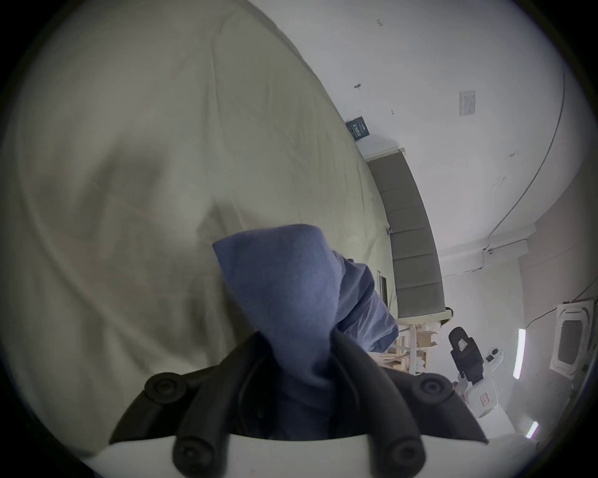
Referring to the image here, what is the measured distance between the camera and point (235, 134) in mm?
157

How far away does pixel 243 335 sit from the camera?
12.4 centimetres

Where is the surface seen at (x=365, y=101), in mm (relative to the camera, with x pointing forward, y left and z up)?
(838, -413, 869)

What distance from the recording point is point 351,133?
1.083 meters

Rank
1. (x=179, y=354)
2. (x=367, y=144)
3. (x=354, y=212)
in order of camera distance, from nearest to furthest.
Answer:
(x=179, y=354) < (x=354, y=212) < (x=367, y=144)

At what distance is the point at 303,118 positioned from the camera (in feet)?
1.091

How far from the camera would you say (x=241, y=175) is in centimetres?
15.9

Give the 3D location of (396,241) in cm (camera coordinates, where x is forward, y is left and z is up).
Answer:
(95.0, -57.2, -0.8)

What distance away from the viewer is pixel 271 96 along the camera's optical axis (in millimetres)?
235

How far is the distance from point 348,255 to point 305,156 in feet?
0.738

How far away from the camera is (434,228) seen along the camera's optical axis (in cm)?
170.0

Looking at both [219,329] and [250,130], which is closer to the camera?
[219,329]

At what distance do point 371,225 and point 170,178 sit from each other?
67.3cm

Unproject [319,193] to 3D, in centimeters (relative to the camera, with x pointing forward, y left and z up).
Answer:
(30.9, -3.7, 8.3)

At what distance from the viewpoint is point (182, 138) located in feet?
0.347

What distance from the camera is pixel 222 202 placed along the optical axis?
0.136 metres

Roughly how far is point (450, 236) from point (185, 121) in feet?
8.289

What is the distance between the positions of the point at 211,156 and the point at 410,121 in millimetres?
1398

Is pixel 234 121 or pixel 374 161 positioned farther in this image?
pixel 374 161

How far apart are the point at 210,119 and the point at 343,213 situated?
0.334 metres

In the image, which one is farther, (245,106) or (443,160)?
(443,160)

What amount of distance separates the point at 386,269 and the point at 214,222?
835 millimetres

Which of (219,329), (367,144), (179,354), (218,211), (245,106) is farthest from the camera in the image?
(367,144)
